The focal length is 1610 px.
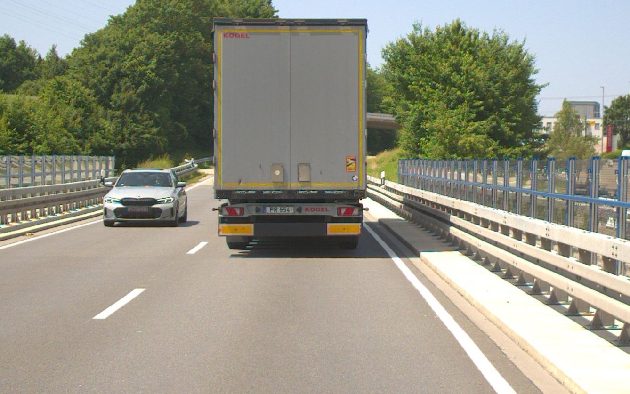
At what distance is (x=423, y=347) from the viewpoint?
13892mm

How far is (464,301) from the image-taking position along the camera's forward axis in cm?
1859

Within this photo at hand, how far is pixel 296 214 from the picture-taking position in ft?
90.2

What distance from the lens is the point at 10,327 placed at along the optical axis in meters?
15.1

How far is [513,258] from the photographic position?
22393mm

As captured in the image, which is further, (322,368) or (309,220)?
(309,220)

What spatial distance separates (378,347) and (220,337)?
1646 millimetres

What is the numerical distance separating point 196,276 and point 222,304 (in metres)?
4.34

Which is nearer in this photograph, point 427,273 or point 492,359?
point 492,359

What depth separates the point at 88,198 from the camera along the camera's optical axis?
47805 millimetres

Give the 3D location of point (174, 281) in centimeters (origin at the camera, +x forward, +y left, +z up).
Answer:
(2115, 184, -110)

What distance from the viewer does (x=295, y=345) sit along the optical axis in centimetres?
1393

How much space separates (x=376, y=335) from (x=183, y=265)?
9.76 m

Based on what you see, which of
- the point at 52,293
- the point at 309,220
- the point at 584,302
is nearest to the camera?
the point at 584,302

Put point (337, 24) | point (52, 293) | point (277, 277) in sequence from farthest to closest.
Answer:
1. point (337, 24)
2. point (277, 277)
3. point (52, 293)

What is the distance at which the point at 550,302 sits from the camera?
17.3 m

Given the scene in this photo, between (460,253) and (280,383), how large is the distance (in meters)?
14.4

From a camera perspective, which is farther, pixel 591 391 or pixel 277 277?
pixel 277 277

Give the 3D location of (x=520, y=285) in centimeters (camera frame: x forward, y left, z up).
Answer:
(1946, -249, -106)

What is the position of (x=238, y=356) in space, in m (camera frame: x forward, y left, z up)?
(13.27, 0.63, -1.30)

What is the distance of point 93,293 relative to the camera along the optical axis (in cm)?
1880

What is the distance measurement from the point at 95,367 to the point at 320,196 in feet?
57.0

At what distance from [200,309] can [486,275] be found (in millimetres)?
5294
